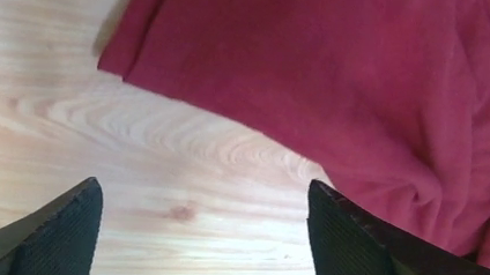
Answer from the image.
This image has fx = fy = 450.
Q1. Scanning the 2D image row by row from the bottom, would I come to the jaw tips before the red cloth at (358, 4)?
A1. yes

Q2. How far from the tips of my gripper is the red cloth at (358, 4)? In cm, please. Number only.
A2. 9.4

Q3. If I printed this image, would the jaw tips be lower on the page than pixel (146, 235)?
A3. no

